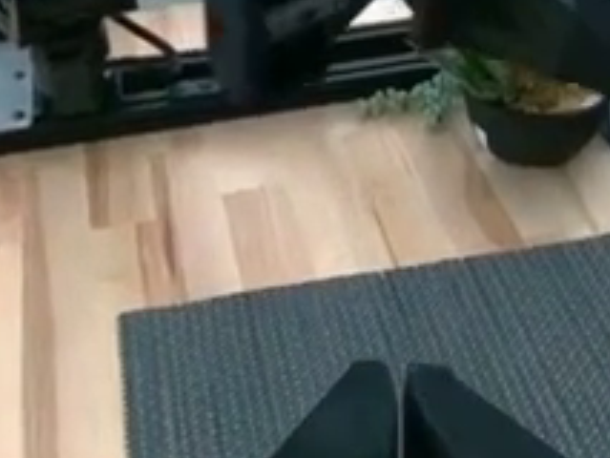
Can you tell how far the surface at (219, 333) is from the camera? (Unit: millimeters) Its depth is about 531 mm.
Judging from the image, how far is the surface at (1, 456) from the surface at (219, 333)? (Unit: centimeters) Around 13.4 cm, point to point.
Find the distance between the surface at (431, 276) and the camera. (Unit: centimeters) Its depth is about 55.9 cm.
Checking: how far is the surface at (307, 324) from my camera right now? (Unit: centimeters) 53.2 cm.
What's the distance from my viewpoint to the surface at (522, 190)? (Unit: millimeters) Around 616 mm.
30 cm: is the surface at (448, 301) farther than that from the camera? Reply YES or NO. YES
